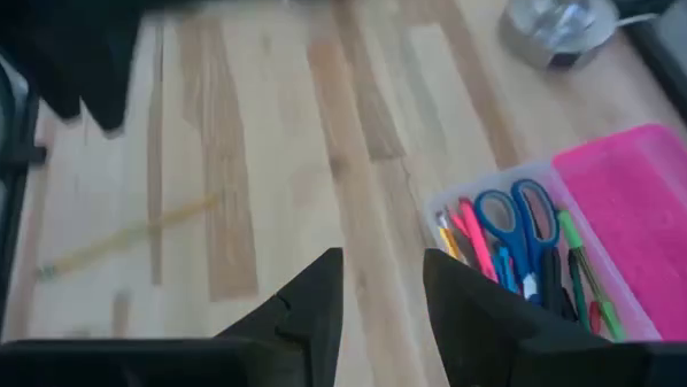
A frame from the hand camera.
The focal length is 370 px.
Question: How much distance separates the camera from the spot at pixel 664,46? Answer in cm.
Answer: 44.5 centimetres.

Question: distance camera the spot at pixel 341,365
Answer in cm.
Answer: 32.0 centimetres.

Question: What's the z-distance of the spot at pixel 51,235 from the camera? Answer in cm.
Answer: 37.5 centimetres.

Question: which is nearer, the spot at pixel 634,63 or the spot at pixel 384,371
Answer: The spot at pixel 384,371.

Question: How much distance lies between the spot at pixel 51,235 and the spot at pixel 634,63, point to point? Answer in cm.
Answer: 68.7 centimetres.

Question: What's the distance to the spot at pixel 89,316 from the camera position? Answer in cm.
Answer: 34.2 centimetres.

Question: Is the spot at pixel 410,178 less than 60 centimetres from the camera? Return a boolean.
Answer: True

